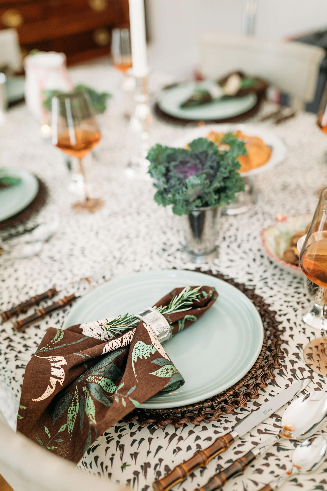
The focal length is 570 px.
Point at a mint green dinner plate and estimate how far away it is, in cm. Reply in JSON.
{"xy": [194, 344], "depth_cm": 77.6}
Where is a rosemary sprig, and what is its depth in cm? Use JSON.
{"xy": [169, 309], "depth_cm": 79.4}
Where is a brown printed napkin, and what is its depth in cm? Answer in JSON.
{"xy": [96, 379], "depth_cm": 68.9}
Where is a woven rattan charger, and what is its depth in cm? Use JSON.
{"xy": [234, 391], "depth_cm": 71.0}
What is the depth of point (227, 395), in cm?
70.6
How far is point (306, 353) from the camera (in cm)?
77.5
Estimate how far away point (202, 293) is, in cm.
81.1
